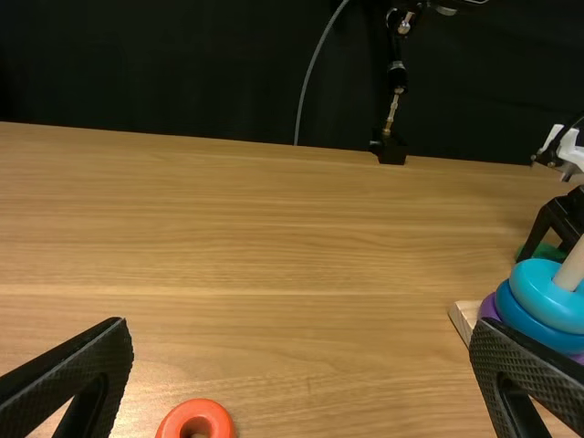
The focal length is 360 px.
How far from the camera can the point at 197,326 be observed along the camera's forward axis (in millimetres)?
275

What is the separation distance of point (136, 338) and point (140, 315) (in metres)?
0.02

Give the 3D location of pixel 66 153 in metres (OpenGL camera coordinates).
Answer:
(-0.311, 0.086, -0.481)

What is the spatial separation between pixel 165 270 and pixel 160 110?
0.40m

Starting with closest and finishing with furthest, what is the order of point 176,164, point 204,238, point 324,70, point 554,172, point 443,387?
point 443,387, point 204,238, point 176,164, point 324,70, point 554,172

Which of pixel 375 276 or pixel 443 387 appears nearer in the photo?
pixel 443 387

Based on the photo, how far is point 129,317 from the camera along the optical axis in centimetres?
27.3

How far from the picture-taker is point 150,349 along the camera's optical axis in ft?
0.83

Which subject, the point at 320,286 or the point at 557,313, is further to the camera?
the point at 320,286

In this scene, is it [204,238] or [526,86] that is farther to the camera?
[526,86]

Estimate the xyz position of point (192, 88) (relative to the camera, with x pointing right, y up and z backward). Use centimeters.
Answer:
(-17.5, 22.2, -61.1)

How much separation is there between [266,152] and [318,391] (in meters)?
0.41

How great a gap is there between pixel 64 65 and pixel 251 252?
482 millimetres

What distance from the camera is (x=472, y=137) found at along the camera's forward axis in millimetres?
755

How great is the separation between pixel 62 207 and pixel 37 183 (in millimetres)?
64

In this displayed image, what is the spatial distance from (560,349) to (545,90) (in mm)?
671

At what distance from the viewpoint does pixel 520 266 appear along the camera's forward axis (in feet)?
0.87

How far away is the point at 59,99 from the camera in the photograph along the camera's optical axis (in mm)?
598

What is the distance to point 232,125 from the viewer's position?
2.140ft

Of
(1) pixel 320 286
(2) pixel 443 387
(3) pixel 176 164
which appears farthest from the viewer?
(3) pixel 176 164

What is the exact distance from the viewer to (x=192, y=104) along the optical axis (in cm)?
62.5

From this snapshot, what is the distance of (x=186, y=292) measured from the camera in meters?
0.30

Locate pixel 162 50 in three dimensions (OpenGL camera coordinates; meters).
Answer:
(-0.215, 0.271, -0.575)
